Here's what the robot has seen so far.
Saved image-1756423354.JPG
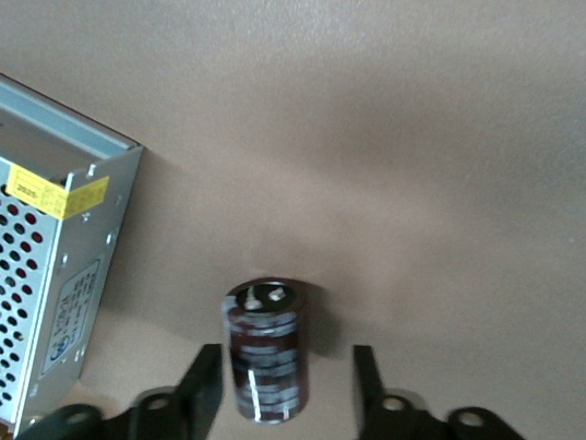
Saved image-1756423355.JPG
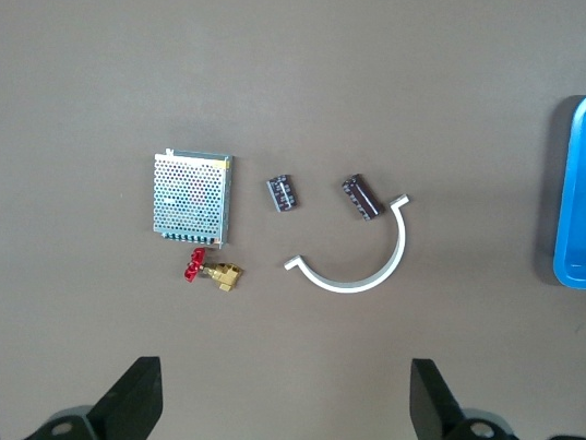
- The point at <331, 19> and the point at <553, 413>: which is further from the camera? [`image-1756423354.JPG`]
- The point at <553, 413> sits farther back.
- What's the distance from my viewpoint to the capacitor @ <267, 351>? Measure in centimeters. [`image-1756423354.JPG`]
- Somewhere near 14.3 cm.
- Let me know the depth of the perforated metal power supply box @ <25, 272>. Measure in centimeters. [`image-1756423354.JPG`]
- Depth: 13.9 cm.
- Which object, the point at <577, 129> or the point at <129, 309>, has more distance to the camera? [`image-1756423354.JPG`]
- It's the point at <129, 309>.
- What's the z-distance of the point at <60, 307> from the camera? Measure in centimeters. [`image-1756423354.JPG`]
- 15.4 cm, roughly.
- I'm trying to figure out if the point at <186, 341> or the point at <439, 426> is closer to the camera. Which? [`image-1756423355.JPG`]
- Closer: the point at <439, 426>
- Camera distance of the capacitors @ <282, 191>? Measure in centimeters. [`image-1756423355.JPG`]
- Maybe 58.7 cm.
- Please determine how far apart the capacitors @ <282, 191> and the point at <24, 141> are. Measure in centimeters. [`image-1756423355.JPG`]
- Somewhere around 39.1 cm.
